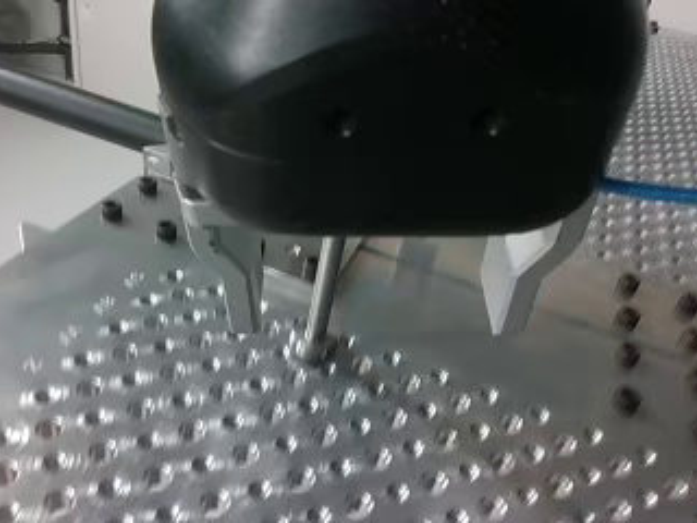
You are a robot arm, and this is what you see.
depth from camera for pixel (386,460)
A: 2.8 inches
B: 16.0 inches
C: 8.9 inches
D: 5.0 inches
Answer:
C
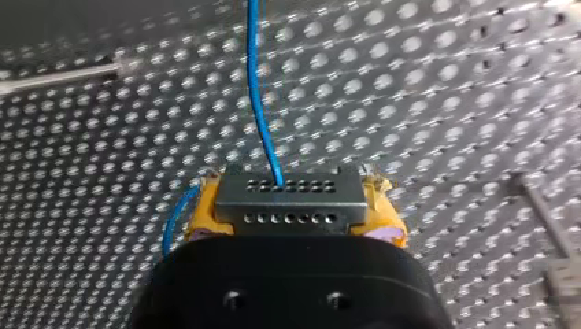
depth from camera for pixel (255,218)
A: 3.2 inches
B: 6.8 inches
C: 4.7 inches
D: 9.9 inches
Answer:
C
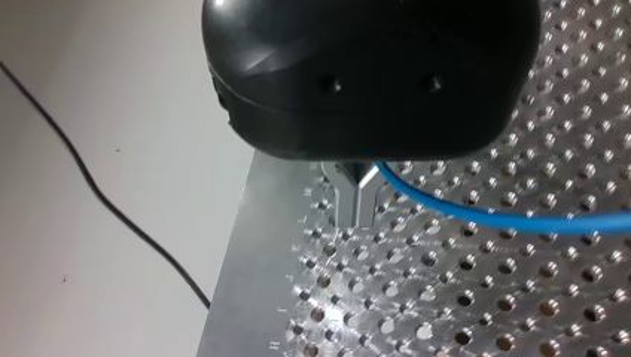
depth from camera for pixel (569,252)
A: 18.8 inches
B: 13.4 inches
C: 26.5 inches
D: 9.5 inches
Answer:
D
